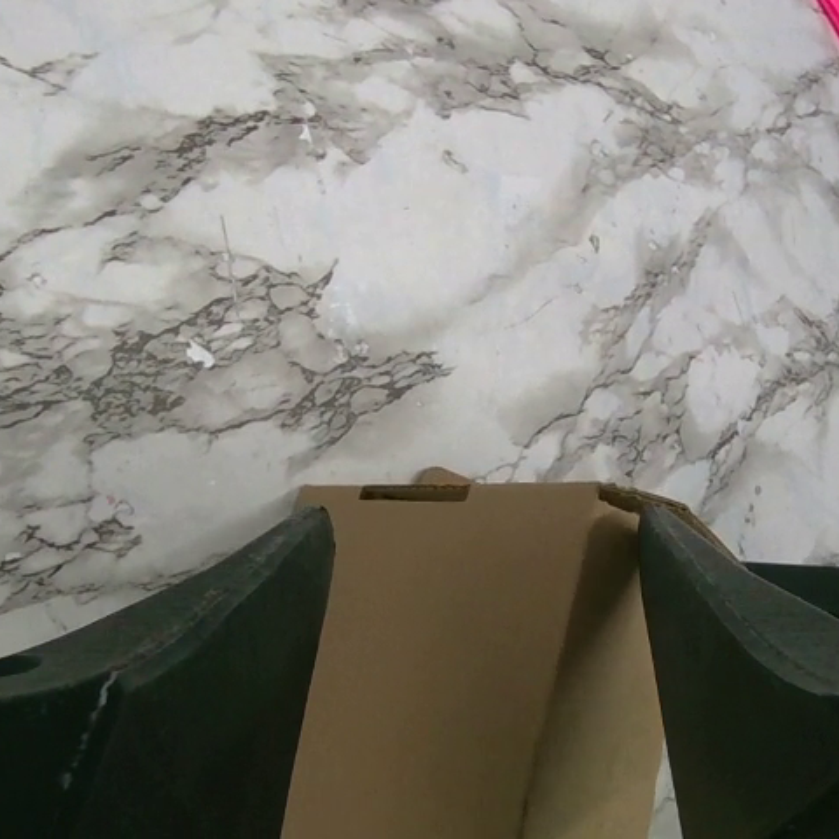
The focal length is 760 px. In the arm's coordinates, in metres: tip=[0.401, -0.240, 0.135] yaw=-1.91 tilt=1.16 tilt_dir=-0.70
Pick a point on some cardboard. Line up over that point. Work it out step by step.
Cardboard: pixel (483, 724)
Going straight down, the gripper lands at: (357, 529)
Error right in the image: about -0.001 m
Error up in the image: about -0.037 m
Image right, in the arm's axes = (cos(yaw), sin(yaw)) = (cos(-1.91), sin(-1.91)) = (-0.333, -0.943)
Image up, in the arm's axes = (-sin(yaw), cos(yaw)) = (0.943, -0.333)
Move = error right * image right + error up * image up = -0.001 * (-0.333, -0.943) + (-0.037) * (0.943, -0.333) = (-0.035, 0.013) m
Target = tip + move = (0.401, -0.240) + (-0.035, 0.013) = (0.366, -0.227) m
Length of the move = sqrt((-0.035)^2 + 0.013^2) = 0.037 m
Already lined up (within 0.02 m)? 0.037 >= 0.02, so no
